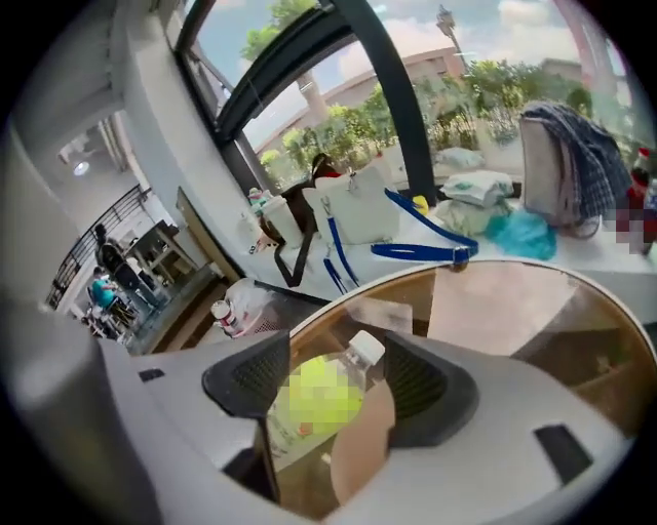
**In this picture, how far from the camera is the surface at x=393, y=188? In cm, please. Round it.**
About 33 centimetres.

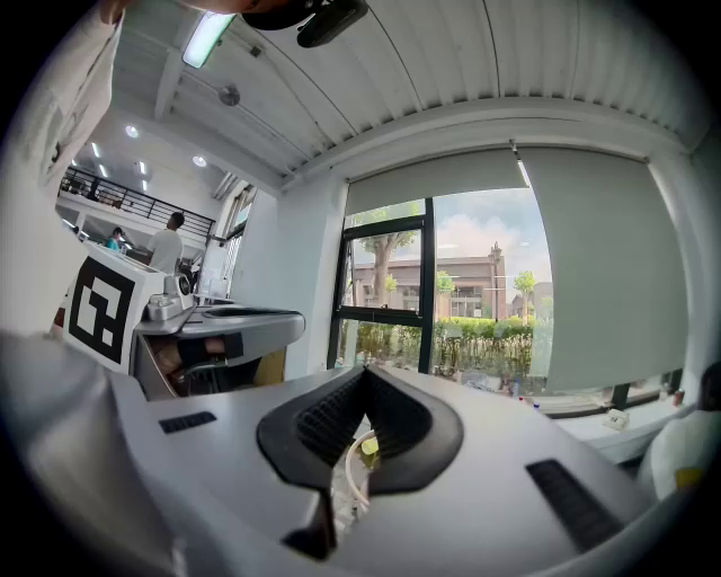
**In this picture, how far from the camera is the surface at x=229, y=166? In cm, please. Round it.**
About 150 centimetres.

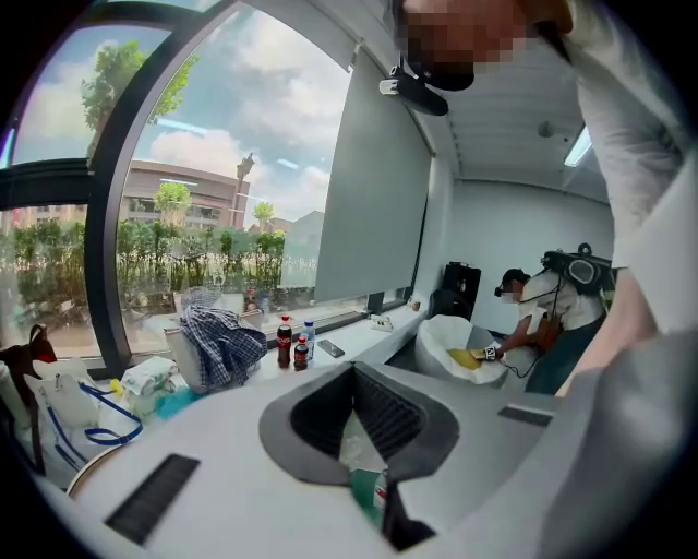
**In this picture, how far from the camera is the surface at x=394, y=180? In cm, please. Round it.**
About 115 centimetres.

